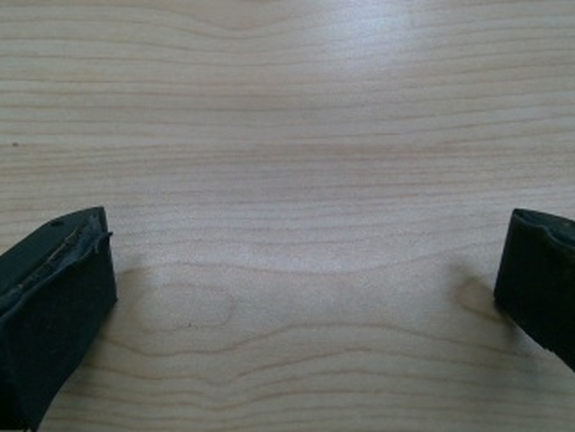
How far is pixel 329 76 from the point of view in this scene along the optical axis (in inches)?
5.00

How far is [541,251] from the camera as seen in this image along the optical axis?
0.247 ft

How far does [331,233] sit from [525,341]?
0.172 ft

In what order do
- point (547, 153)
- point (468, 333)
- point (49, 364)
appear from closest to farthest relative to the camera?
point (49, 364) < point (468, 333) < point (547, 153)

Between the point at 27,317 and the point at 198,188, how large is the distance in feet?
0.19

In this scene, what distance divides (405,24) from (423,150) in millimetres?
52

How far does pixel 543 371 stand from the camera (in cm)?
9.3

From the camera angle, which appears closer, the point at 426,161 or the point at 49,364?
the point at 49,364

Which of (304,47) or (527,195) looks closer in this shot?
(527,195)

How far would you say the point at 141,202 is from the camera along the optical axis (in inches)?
4.21

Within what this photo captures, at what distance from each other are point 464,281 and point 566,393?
0.03 meters

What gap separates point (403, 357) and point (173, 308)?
5.6cm

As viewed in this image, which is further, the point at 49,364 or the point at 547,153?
the point at 547,153

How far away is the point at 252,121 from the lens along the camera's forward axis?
119 mm

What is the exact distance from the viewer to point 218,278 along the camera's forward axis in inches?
3.90

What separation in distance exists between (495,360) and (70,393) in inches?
3.89

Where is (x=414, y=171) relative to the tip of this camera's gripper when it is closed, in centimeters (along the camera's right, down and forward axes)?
(3.3, -1.5, 0.2)

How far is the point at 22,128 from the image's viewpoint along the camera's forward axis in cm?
11.6

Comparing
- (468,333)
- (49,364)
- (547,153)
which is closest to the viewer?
(49,364)

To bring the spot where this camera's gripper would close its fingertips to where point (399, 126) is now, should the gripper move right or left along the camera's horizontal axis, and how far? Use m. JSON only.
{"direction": "right", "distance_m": 0.031}

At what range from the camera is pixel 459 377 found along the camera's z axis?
9.2 cm

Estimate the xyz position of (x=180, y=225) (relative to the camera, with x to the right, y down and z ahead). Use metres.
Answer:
(-0.029, 0.003, 0.104)

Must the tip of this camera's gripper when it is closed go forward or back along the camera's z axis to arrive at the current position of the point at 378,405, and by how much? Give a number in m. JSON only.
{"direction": "back", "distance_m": 0.024}

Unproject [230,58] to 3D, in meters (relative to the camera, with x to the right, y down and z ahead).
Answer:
(-0.019, -0.052, 0.129)

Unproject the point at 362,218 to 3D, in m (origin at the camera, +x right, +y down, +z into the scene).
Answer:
(0.020, 0.001, 0.107)

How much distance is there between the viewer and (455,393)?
9.0cm

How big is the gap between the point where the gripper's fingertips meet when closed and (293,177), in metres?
0.01
